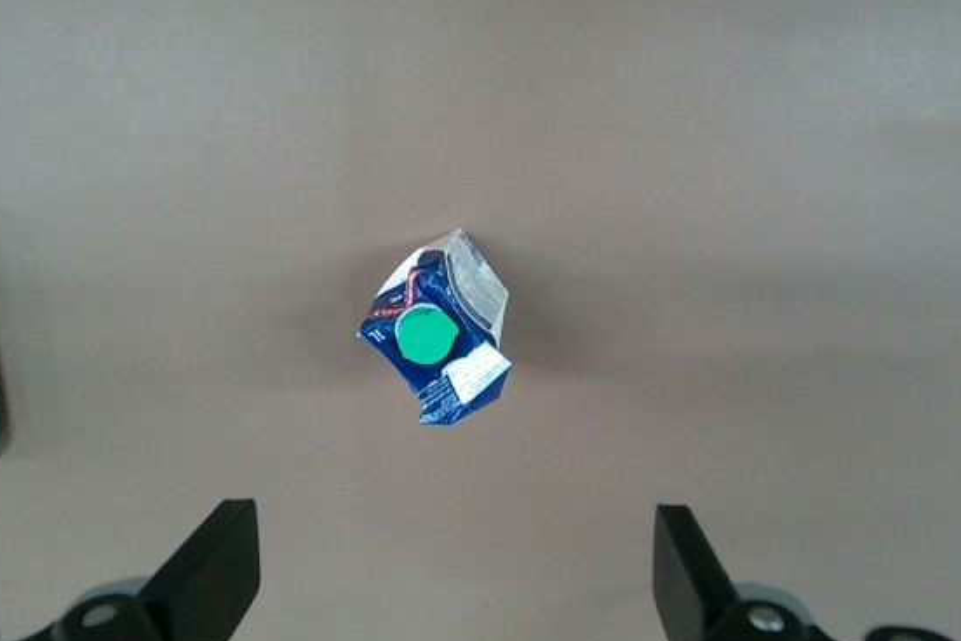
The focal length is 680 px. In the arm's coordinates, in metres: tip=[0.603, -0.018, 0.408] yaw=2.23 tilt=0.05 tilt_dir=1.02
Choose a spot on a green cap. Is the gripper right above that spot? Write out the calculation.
Green cap: pixel (427, 330)
Going straight down, the gripper lands at: (481, 284)
Gap right in the image ≈ -0.028 m
Gap up in the image ≈ -0.004 m
Image right, in the arm's axes = (cos(yaw), sin(yaw)) = (cos(2.23), sin(2.23)) = (-0.612, 0.790)
Image up, in the arm's axes = (-sin(yaw), cos(yaw)) = (-0.790, -0.612)
Move = gap right * image right + gap up * image up = -0.028 * (-0.612, 0.790) + (-0.004) * (-0.790, -0.612) = (0.020, -0.020) m
New position = tip + move = (0.603, -0.018) + (0.020, -0.020) = (0.623, -0.038) m
Length of the move = sqrt(0.020^2 + (-0.020)^2) = 0.028 m
Lined up (within 0.02 m)? 0.028 >= 0.02, so no
